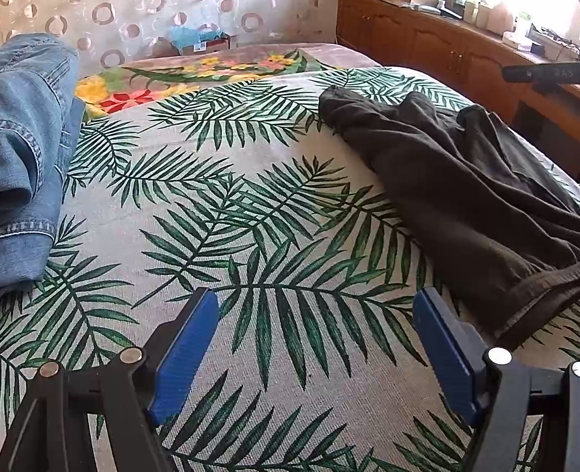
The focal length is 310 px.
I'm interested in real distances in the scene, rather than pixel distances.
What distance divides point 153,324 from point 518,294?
0.20 metres

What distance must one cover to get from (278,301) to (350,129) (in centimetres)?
17.0

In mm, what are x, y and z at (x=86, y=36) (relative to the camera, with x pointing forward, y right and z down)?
(1279, -1248, -1133)

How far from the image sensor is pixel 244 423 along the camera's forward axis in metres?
0.12

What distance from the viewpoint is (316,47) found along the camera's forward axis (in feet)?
4.18

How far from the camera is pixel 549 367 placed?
12.8 centimetres

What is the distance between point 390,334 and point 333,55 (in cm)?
133.3

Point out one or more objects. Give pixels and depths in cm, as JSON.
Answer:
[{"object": "palm-leaf bedspread", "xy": [241, 227], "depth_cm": 20.2}]

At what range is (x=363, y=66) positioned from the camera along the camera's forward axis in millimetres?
1105

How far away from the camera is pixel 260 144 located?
265 millimetres

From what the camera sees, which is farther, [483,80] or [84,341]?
[483,80]

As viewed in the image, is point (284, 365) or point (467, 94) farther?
point (467, 94)

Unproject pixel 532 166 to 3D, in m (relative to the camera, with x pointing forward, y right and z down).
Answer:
(0.254, 0.256, -0.070)

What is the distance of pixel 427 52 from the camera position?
4.252 ft

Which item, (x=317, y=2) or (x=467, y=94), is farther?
(x=317, y=2)

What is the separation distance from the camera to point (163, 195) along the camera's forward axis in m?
0.22

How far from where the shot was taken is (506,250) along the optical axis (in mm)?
157

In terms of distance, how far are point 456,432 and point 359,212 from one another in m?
0.15
